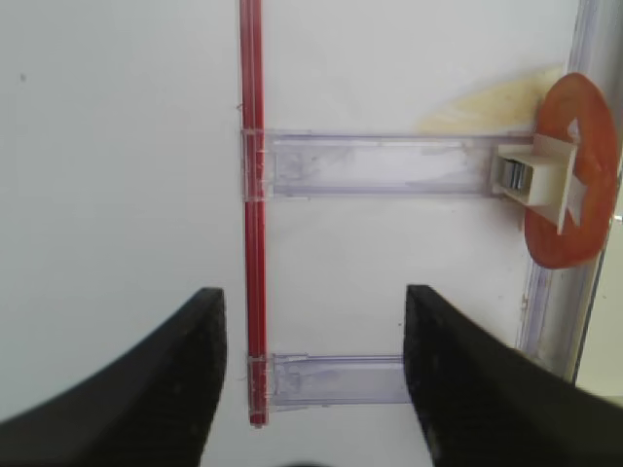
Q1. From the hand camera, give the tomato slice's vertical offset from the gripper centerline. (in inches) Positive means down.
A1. -1.5

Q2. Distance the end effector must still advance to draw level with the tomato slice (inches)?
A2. 4.5

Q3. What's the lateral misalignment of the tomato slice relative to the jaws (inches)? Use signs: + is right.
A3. 4.6

